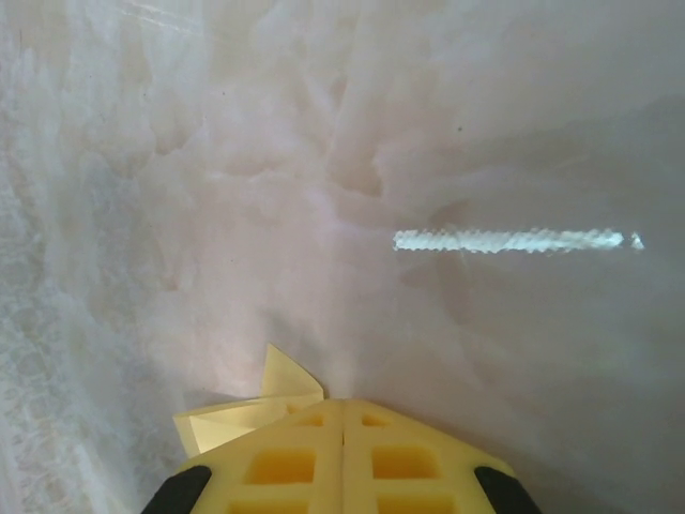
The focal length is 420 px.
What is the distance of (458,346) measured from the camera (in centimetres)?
7.7

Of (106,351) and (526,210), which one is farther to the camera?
(106,351)

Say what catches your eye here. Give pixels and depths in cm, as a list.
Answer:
- paper (241, 416): 12.2 cm

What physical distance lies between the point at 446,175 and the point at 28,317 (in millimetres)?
288

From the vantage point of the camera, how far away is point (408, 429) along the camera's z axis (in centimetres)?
7.5

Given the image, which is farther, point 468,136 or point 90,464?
point 90,464

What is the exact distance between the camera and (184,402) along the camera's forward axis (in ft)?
0.481

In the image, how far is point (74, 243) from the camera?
0.627 ft

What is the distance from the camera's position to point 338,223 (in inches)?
3.56

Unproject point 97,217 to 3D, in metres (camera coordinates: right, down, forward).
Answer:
(-0.099, -0.018, 0.170)

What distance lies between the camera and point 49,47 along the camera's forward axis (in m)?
0.174

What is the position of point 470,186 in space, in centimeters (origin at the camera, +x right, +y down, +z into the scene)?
(2.2, -1.3, 7.1)

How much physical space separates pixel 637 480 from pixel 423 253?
0.156 feet

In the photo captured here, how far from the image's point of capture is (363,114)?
0.270 ft

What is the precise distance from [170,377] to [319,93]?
114mm

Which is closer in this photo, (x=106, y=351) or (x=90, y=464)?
(x=106, y=351)

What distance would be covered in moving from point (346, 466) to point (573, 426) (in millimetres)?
37

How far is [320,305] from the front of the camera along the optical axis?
98mm
